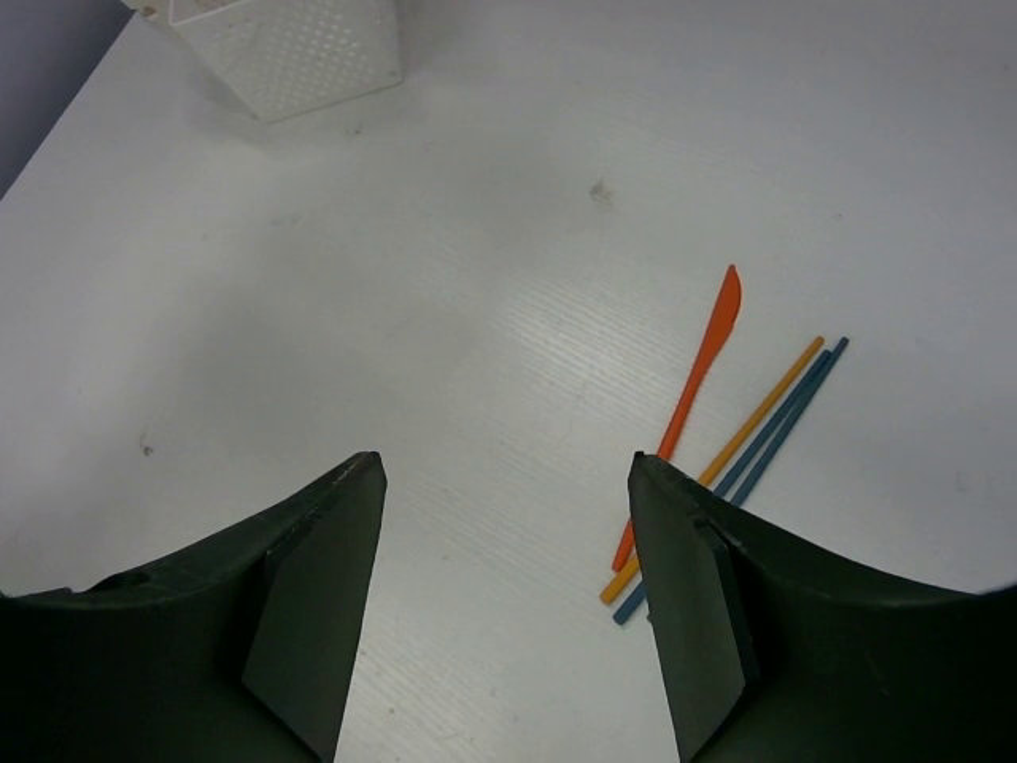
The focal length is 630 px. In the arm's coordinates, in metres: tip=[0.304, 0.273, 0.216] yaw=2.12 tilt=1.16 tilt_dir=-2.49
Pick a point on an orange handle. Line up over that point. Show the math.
Orange handle: pixel (761, 417)
Spot straight below the gripper: (596, 524)
Offset right in the image ≈ 0.093 m
Offset up in the image ≈ 0.056 m
Image right, in the arm's axes = (cos(yaw), sin(yaw)) = (cos(2.12), sin(2.12)) = (-0.522, 0.853)
Image up, in the arm's axes = (-sin(yaw), cos(yaw)) = (-0.853, -0.522)
Move = offset right · image right + offset up · image up = 0.093 · (-0.522, 0.853) + 0.056 · (-0.853, -0.522) = (-0.096, 0.050) m
New position = tip + move = (0.304, 0.273) + (-0.096, 0.050) = (0.208, 0.323) m
Distance to move = √((-0.096)² + 0.050²) = 0.108 m
Lined up before the move (within 0.02 m)? 0.108 ≥ 0.02, so no
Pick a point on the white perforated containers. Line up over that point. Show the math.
White perforated containers: pixel (304, 48)
Spot straight below the gripper: (596, 524)
Offset right in the image ≈ -0.177 m
Offset up in the image ≈ 0.312 m
Image right, in the arm's axes = (cos(yaw), sin(yaw)) = (cos(2.12), sin(2.12)) = (-0.522, 0.853)
Image up, in the arm's axes = (-sin(yaw), cos(yaw)) = (-0.853, -0.522)
Move = offset right · image right + offset up · image up = -0.177 · (-0.522, 0.853) + 0.312 · (-0.853, -0.522) = (-0.174, -0.314) m
New position = tip + move = (0.304, 0.273) + (-0.174, -0.314) = (0.130, -0.041) m
Distance to move = √((-0.174)² + (-0.314)²) = 0.359 m
Lined up before the move (within 0.02 m)? 0.359 ≥ 0.02, so no
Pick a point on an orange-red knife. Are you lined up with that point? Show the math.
Orange-red knife: pixel (699, 369)
Spot straight below the gripper: (596, 524)
Offset right in the image ≈ 0.062 m
Offset up in the image ≈ 0.085 m
Image right, in the arm's axes = (cos(yaw), sin(yaw)) = (cos(2.12), sin(2.12)) = (-0.522, 0.853)
Image up, in the arm's axes = (-sin(yaw), cos(yaw)) = (-0.853, -0.522)
Move = offset right · image right + offset up · image up = 0.062 · (-0.522, 0.853) + 0.085 · (-0.853, -0.522) = (-0.105, 0.009) m
New position = tip + move = (0.304, 0.273) + (-0.105, 0.009) = (0.199, 0.282) m
Distance to move = √((-0.105)² + 0.009²) = 0.105 m
Lined up (within 0.02 m)? 0.105 ≥ 0.02, so no
